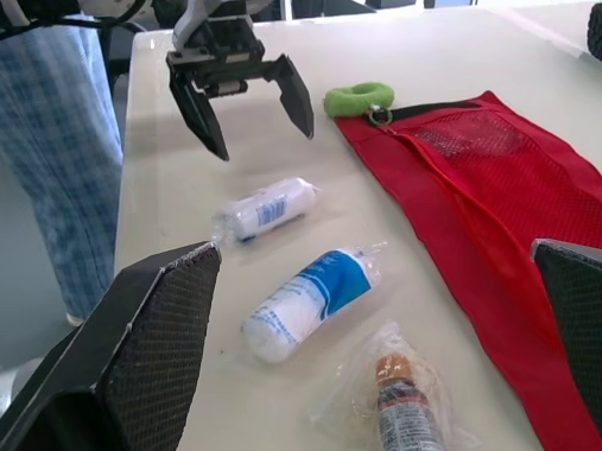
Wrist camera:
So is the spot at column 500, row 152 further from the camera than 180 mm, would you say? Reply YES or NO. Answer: YES
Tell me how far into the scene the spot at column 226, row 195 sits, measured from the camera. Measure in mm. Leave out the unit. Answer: 386
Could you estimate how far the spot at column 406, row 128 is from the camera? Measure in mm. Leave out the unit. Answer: 440
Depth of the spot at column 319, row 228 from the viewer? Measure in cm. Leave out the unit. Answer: 34.8
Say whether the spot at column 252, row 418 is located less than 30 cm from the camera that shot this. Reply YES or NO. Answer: YES
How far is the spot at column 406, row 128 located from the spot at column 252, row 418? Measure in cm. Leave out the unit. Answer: 30.8
